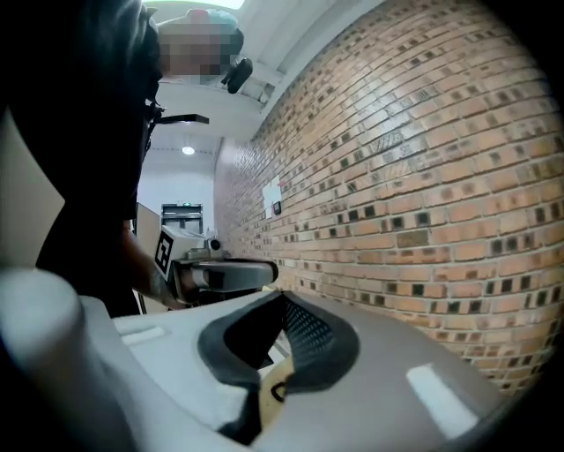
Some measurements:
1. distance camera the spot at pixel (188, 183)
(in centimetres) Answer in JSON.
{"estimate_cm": 494.5}
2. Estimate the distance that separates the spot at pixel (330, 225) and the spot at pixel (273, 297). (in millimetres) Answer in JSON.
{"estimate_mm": 615}
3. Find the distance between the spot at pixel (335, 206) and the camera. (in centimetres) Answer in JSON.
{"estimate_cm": 62.7}
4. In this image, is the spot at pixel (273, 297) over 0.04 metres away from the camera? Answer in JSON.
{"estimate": true}
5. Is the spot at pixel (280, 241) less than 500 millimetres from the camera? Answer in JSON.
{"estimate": false}
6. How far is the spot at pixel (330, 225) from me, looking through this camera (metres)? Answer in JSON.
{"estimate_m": 0.653}
